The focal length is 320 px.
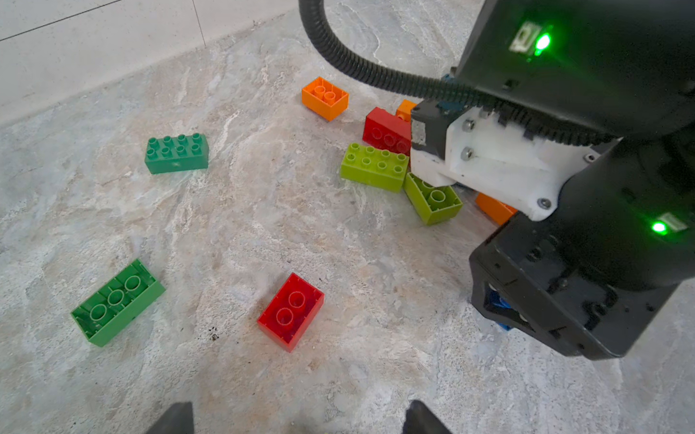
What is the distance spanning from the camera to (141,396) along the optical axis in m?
0.22

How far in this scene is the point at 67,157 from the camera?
331 millimetres

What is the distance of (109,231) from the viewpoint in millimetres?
286

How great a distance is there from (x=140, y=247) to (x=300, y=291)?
0.538 feet

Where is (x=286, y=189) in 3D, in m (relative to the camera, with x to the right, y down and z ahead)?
(-0.066, -0.026, 0.331)

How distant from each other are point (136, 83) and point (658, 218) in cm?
51.3

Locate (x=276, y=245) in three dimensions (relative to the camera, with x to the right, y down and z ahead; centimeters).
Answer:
(-6.8, 2.6, 29.5)

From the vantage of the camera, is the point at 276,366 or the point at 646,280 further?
the point at 276,366

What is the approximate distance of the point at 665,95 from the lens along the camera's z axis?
116mm

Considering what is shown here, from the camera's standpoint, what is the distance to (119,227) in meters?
0.29

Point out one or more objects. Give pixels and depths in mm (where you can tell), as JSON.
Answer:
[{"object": "white bracket", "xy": [494, 161], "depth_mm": 182}, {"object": "ribbed black hose", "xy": [313, 17]}]

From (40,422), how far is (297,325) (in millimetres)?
200

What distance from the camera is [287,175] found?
0.34 meters

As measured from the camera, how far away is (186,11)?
451mm

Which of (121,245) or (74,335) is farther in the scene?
(121,245)

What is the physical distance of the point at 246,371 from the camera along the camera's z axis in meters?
0.23

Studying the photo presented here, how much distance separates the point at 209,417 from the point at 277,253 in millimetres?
133

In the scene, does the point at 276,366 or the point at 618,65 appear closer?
the point at 618,65
